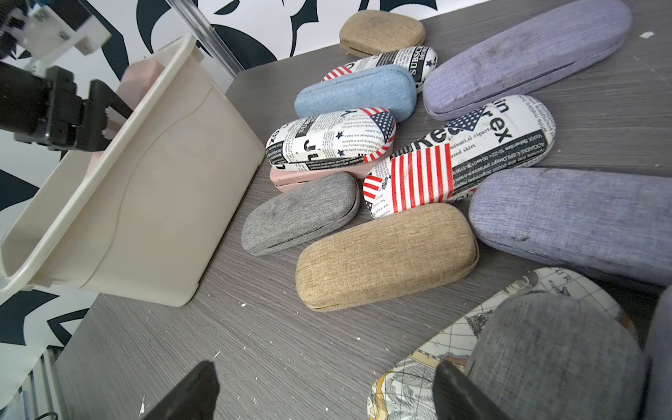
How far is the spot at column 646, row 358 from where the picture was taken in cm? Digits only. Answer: 11.4
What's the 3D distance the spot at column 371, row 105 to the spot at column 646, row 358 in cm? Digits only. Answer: 27.1
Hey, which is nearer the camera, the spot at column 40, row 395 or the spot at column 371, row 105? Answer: spot at column 371, row 105
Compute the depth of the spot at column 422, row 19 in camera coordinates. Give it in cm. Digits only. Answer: 41.8
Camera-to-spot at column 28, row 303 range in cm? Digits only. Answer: 49.8
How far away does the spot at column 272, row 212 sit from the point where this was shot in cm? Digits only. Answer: 30.1
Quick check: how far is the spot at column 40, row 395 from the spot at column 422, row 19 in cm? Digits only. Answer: 85.1
